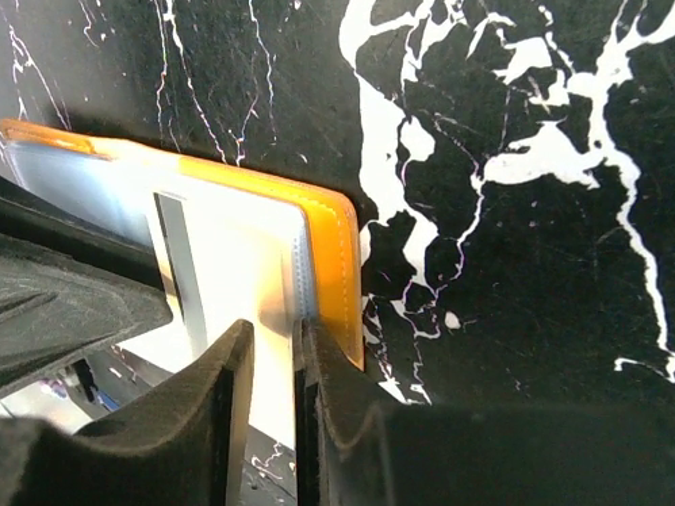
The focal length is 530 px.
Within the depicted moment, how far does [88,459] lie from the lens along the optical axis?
0.035m

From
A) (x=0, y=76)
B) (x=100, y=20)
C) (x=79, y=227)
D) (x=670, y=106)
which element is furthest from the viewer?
(x=0, y=76)

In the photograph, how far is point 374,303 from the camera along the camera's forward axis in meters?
0.137

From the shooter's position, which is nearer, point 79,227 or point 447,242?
point 447,242

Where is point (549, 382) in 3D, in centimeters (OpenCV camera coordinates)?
(4.6, 2.8, 11.7)

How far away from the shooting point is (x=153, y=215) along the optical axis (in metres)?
0.162

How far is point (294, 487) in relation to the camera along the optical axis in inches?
9.11

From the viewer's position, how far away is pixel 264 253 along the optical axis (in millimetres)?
141

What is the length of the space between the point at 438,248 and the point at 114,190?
0.109 metres

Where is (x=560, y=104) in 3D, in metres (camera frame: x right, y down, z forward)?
(0.035, -0.023, 0.087)

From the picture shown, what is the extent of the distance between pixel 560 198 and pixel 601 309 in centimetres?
2.3

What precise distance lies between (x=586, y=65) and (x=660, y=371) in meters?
0.057

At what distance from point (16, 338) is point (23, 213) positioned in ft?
0.131

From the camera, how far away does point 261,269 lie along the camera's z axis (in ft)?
0.477

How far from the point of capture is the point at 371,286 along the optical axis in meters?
0.135

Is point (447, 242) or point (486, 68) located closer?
point (486, 68)

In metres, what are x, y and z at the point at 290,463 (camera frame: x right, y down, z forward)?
(-0.020, 0.088, 0.220)

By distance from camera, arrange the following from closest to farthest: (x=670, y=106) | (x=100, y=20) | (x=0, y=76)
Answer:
(x=670, y=106), (x=100, y=20), (x=0, y=76)

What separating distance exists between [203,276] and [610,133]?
0.117m

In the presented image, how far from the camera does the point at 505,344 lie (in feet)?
0.389

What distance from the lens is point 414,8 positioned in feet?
0.305

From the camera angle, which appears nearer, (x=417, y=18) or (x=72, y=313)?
(x=417, y=18)

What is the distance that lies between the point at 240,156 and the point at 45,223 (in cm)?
7.4
